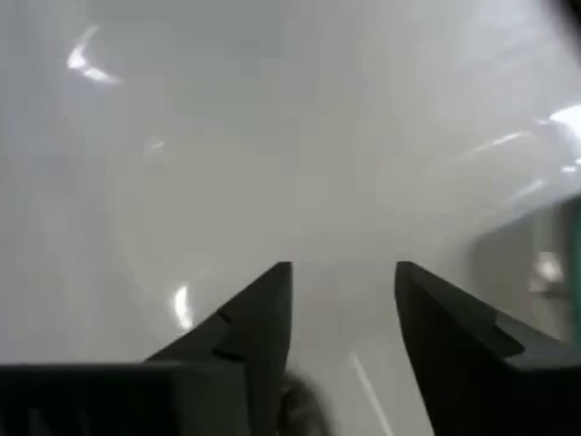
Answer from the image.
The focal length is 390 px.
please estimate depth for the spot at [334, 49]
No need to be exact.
The spot at [334, 49] sits about 30 centimetres away.
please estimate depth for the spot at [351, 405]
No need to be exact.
The spot at [351, 405] sits about 25 centimetres away.
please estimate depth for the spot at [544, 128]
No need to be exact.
The spot at [544, 128] sits about 30 centimetres away.
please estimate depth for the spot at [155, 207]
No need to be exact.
The spot at [155, 207] sits about 27 centimetres away.
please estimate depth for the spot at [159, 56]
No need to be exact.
The spot at [159, 56] sits about 29 centimetres away.
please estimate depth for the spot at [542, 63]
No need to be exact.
The spot at [542, 63] sits about 31 centimetres away.
